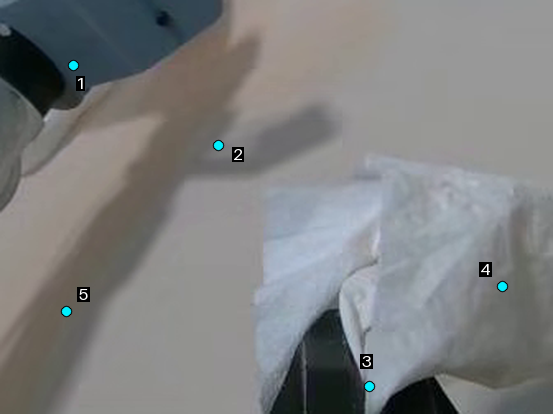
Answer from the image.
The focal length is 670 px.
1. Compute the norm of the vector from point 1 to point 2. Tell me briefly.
Roughly 14.8 cm.
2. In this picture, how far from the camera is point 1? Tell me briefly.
About 27.6 cm.
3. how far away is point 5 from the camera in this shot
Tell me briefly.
About 39.1 cm from the camera.
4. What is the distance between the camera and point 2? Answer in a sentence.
It's about 41.5 cm away.
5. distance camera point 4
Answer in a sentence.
The depth is 9.2 cm.
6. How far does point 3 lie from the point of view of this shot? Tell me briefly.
7.3 cm, roughly.
